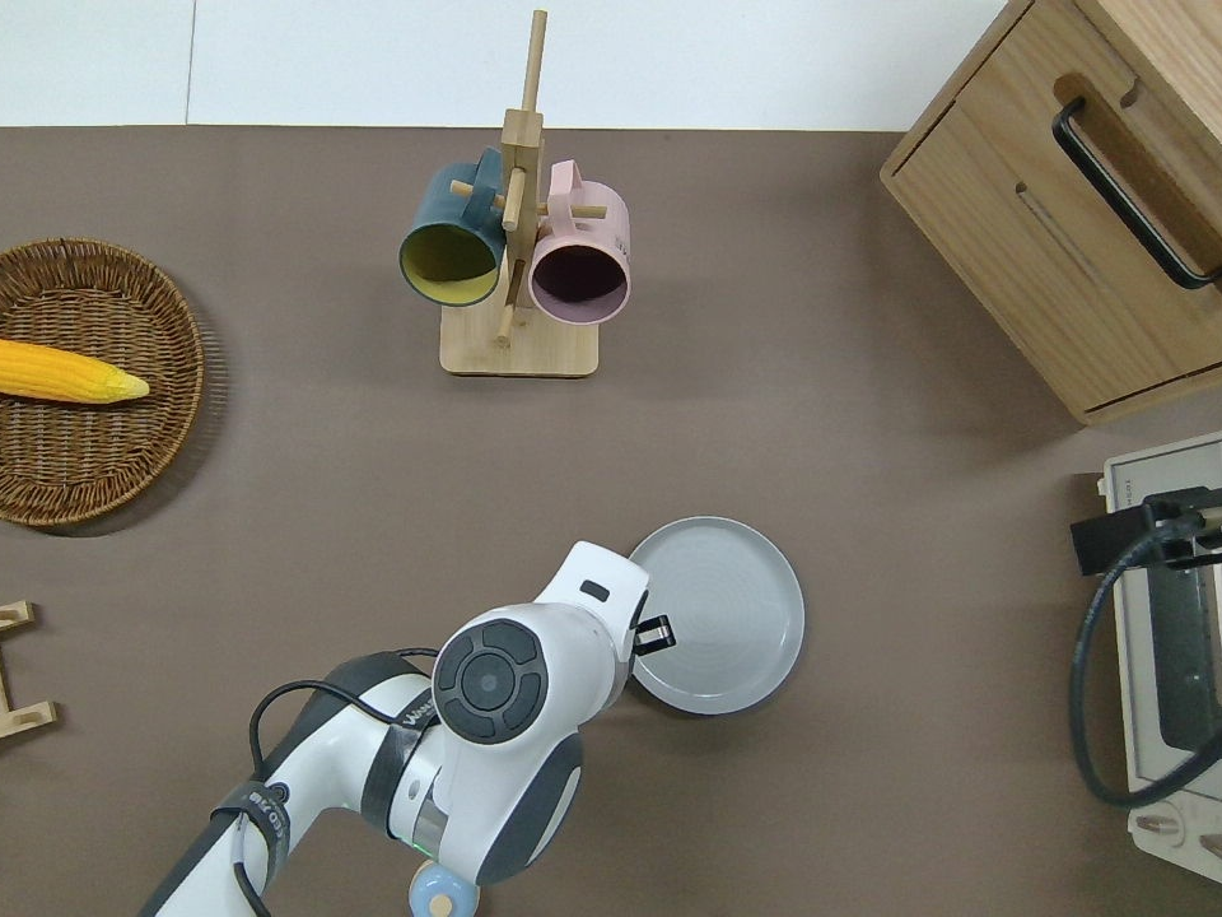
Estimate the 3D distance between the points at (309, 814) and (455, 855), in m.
0.093
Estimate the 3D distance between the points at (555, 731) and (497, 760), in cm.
4.2
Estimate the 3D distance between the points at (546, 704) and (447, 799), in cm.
8.8
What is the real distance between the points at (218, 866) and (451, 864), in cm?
13.9
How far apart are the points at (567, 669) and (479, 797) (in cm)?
9.1
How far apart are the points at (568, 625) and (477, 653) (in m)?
0.072
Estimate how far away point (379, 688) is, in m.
0.576
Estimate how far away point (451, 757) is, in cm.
51.6
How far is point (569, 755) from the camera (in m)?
0.548
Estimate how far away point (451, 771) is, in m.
0.519
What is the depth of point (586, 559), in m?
0.654
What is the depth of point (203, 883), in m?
0.452
